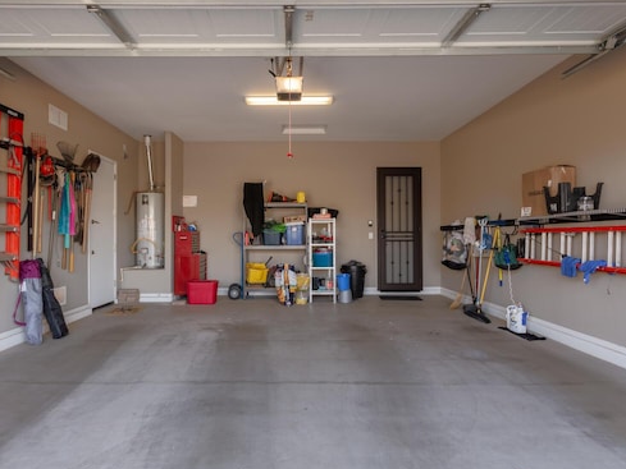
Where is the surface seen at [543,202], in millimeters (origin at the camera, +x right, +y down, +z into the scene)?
(2529, -360, 4204)

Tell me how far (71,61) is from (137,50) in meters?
1.17

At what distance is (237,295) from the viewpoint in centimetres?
675

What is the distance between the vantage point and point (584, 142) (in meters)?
3.90

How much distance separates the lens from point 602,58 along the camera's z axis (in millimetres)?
3678

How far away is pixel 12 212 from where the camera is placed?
360cm

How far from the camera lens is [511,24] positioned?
2.91 m

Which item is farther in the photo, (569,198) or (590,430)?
(569,198)

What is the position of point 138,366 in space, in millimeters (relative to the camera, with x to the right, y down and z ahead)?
(-1616, 1218, 3283)

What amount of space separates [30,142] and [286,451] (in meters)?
4.30

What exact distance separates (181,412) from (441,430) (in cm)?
170

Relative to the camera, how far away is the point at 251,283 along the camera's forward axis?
6668 mm

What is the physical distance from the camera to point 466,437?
229cm

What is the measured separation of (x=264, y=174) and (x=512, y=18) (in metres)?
5.07

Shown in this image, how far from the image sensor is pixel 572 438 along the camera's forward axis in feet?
7.62

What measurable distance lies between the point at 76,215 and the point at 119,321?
5.15 ft

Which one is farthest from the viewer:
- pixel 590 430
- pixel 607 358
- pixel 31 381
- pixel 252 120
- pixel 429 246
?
pixel 429 246

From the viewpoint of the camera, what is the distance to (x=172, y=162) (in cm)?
645

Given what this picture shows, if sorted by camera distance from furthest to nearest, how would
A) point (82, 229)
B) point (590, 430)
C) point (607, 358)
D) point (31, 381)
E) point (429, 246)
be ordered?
1. point (429, 246)
2. point (82, 229)
3. point (607, 358)
4. point (31, 381)
5. point (590, 430)

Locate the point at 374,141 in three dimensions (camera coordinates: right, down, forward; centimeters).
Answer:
(122, -189, 736)

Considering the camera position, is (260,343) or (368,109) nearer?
(260,343)

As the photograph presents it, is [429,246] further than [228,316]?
Yes

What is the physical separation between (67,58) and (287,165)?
4.26m
